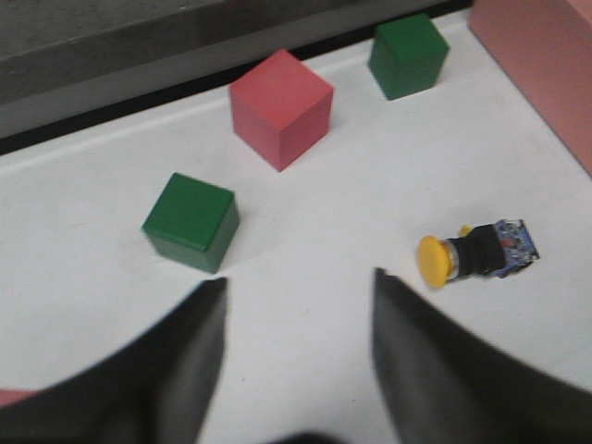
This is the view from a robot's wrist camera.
### am i right that the spot at (x=502, y=263) is further from camera than the spot at (x=512, y=214)
a) No b) Yes
a

### Camera distance of the spot at (x=92, y=70)?
a) 2.3 in b) 13.5 in c) 4.1 in d) 7.5 in
b

### How far do you reckon the spot at (x=502, y=263) is from the spot at (x=92, y=70)?
a) 7.8 in b) 12.7 in
b

### Which would the camera see as farther away: the spot at (x=292, y=413) or the spot at (x=396, y=228)?
a) the spot at (x=396, y=228) b) the spot at (x=292, y=413)
a

### Can you tell how far the spot at (x=333, y=80) is from the camera?
a) 9.2 in b) 5.0 in c) 2.7 in d) 16.8 in
d

### Give me the direct distance from the spot at (x=396, y=228) to the spot at (x=292, y=413).
a) 9.2 in b) 4.1 in c) 6.1 in
c

### what's the real distance the spot at (x=512, y=214) to the spot at (x=333, y=80)
a) 4.1 in b) 7.7 in c) 2.2 in
b

